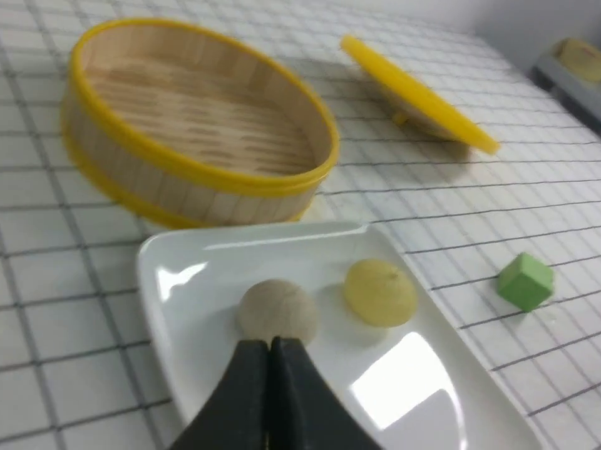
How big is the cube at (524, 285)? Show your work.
Real size ≈ 4.6 cm
Edge pixels: (513, 303), (540, 261)
Size in the image = √((540 - 513)² + (303 - 261)²) = 50 px
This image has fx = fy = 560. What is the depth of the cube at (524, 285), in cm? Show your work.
Depth = focal length × real size / size in the image = 560 × 4.6 / 50 = 51.5 cm
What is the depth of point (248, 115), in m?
0.518
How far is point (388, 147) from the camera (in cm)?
64.2
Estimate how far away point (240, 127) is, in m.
0.497
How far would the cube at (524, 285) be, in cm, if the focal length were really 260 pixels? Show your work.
Depth = focal length × real size / size in the image = 260 × 4.6 / 50 = 23.9 cm
